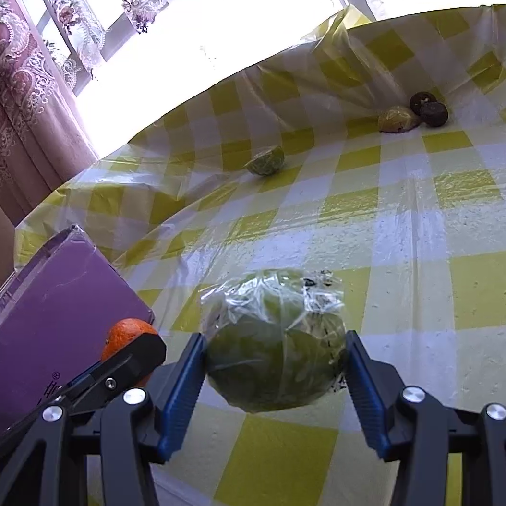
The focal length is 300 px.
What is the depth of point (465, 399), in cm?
10.7
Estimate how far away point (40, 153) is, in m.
0.478
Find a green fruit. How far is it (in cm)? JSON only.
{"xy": [275, 331], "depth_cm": 9.4}
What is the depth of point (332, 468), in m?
0.114
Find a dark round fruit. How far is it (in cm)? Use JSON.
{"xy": [432, 113], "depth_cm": 31.2}
